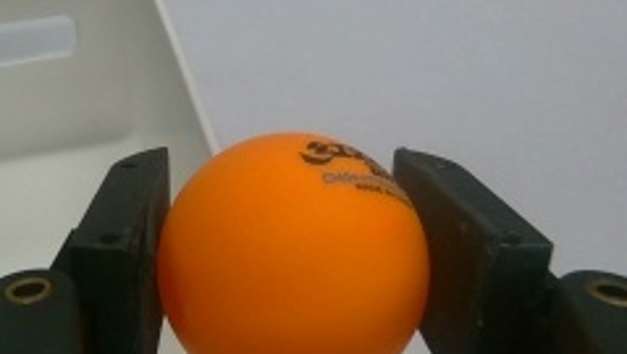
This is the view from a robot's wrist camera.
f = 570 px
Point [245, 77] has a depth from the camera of 32.7cm.
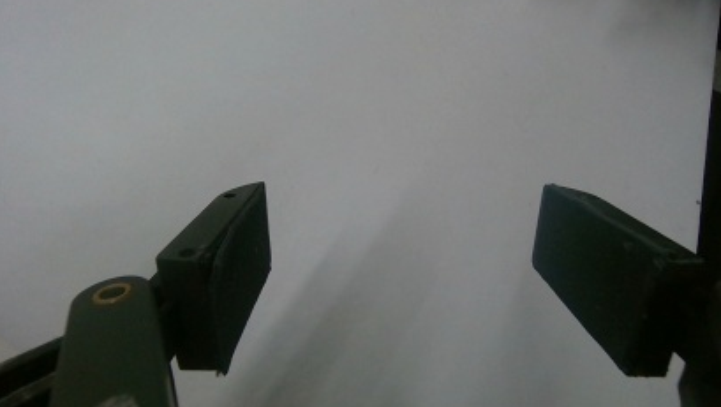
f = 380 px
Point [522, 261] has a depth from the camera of 14.9cm.
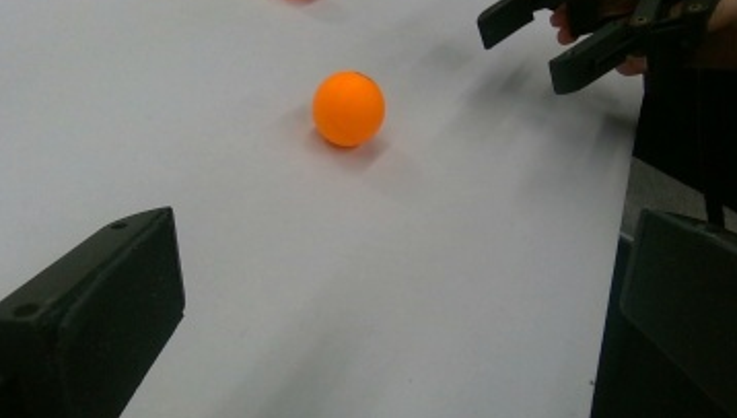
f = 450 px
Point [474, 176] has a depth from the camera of 26.7cm.
